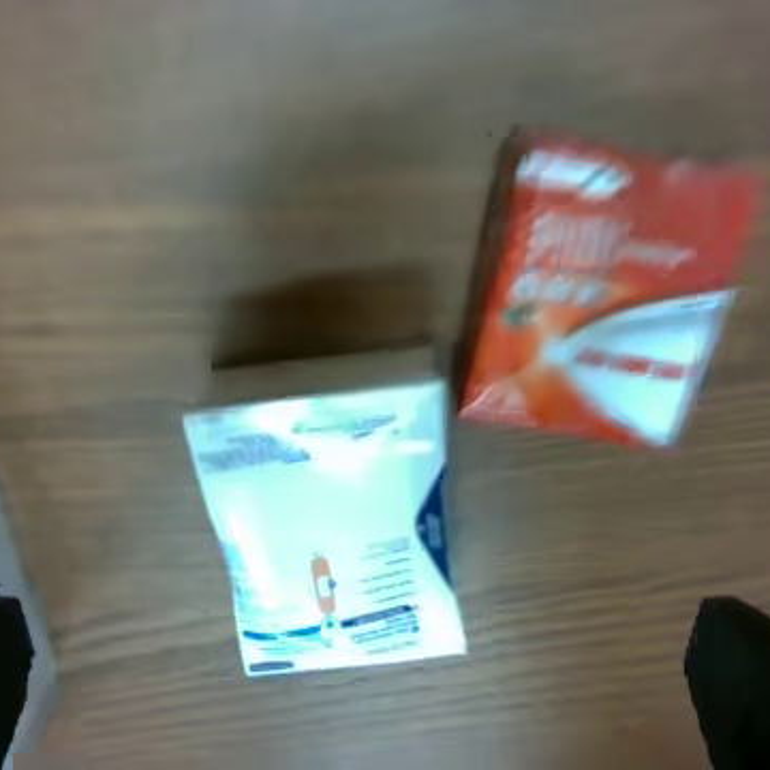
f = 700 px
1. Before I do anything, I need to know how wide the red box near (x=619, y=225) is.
Around 7.0 centimeters.
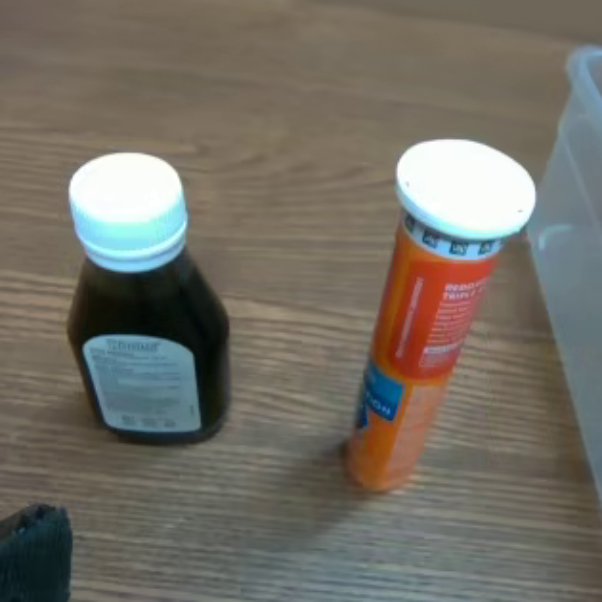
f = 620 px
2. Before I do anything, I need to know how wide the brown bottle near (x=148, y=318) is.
Around 4.2 centimeters.
